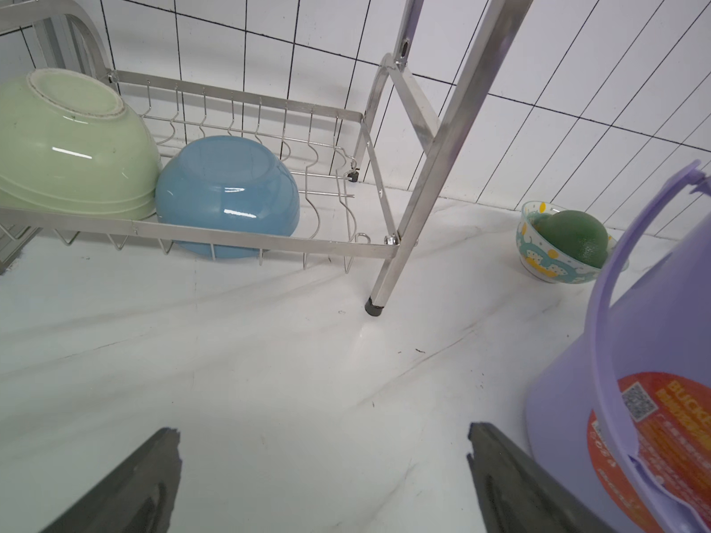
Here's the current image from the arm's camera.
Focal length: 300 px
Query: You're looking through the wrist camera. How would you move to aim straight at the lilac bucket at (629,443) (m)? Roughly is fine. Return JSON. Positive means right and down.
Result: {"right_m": 0.14, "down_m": 0.04}
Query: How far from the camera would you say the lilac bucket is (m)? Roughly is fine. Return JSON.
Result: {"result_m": 0.14}
